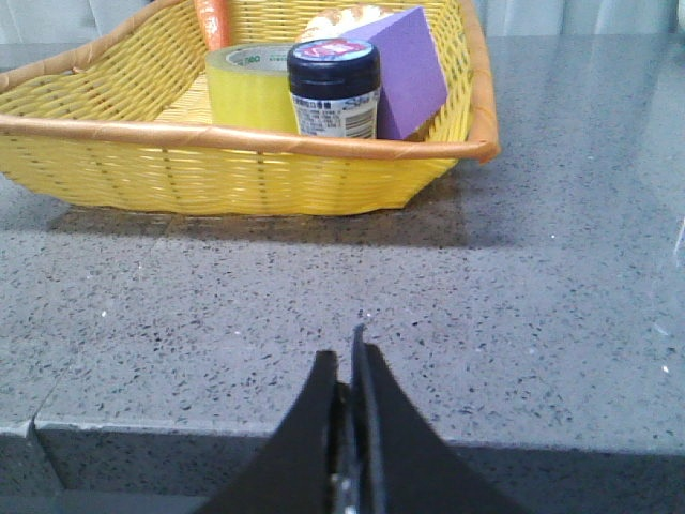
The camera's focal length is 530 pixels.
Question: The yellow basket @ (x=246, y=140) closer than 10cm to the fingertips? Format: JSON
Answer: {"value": false}

